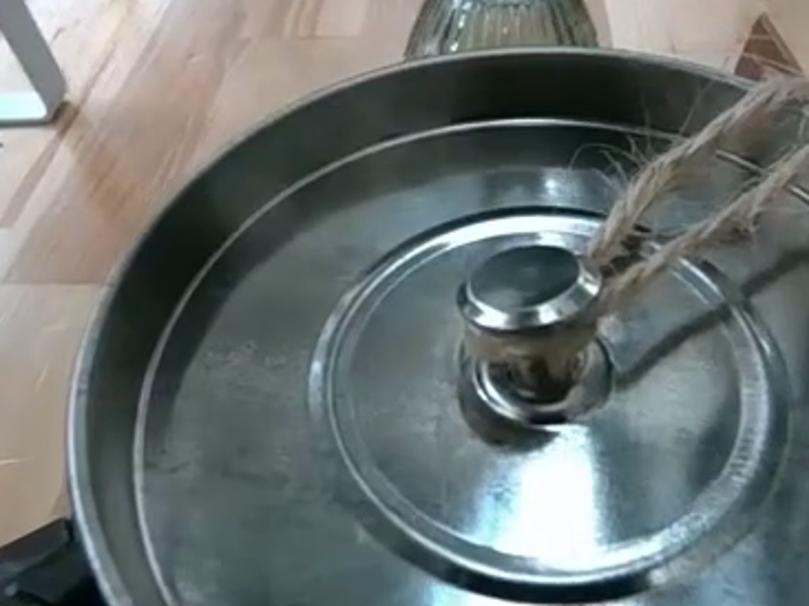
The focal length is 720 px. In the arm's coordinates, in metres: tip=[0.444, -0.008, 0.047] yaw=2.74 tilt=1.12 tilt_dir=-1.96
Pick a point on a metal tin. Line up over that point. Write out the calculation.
Metal tin: at (562, 394)
Going straight down, the gripper lands at: (522, 478)
Gap right in the picture ~ 0.004 m
Gap up in the picture ~ -0.002 m
Picture right, in the arm's axes = (cos(yaw), sin(yaw)) = (cos(2.74), sin(2.74)) = (-0.920, 0.391)
Picture up, in the arm's axes = (-sin(yaw), cos(yaw)) = (-0.391, -0.920)
Move = gap right * picture right + gap up * picture up = 0.004 * (-0.920, 0.391) + (-0.002) * (-0.391, -0.920) = (-0.003, 0.003) m
Goal = tip + move = (0.444, -0.008) + (-0.003, 0.003) = (0.441, -0.005) m
Distance to move = sqrt((-0.003)**2 + 0.003**2) = 0.004 m
Lined up to begin with (within 0.02 m)? 0.004 < 0.02, so yes
